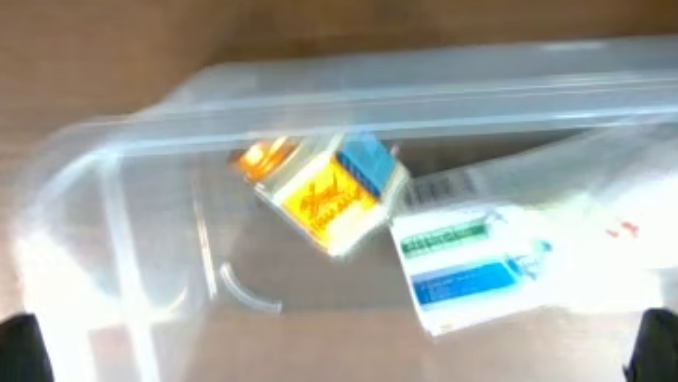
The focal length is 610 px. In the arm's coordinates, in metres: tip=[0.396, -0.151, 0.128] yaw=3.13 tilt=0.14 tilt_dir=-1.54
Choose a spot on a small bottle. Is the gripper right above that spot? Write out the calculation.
Small bottle: at (330, 177)
Where the gripper would land: (345, 145)
Gap right in the picture ≈ -0.005 m
Gap up in the picture ≈ -0.009 m
Picture right, in the arm's axes = (cos(yaw), sin(yaw)) = (cos(3.13), sin(3.13)) = (-1.000, 0.012)
Picture up, in the arm's axes = (-sin(yaw), cos(yaw)) = (-0.012, -1.000)
Move = gap right × picture right + gap up × picture up = -0.005 × (-1.000, 0.012) + (-0.009) × (-0.012, -1.000) = (0.005, 0.009) m
Target = tip + move = (0.396, -0.151) + (0.005, 0.009) = (0.401, -0.142) m
Length of the move = √(0.005² + 0.009²) = 0.010 m
Lined up (within 0.02 m)? 0.010 < 0.02, so yes
